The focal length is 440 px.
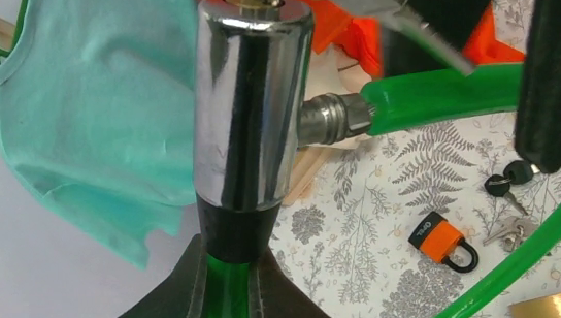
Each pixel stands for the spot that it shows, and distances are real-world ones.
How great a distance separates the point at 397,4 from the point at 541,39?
0.085ft

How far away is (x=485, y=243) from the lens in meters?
0.485

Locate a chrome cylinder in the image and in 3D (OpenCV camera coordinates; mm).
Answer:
[252,109], at (-5, -9, 81)

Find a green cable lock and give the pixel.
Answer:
[459, 93]

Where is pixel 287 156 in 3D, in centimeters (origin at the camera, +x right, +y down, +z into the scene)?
(0.1, 0.0, 9.2)

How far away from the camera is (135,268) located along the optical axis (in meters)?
0.723

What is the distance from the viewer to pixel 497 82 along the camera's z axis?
11.2cm

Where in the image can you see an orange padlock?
(442, 240)

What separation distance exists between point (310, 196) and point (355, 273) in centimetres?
13.9

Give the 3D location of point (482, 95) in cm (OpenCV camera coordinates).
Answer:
(4.7, -1.5, 11.0)

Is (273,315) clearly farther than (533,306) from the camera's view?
No

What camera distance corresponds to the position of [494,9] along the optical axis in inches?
22.54

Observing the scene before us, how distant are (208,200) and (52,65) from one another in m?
0.463

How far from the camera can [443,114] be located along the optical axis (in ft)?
0.354

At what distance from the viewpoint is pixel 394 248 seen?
1.819 ft

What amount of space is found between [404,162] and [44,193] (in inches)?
16.91

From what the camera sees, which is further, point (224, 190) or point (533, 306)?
point (533, 306)

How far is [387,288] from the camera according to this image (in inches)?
21.38

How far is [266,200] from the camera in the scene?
0.096 m
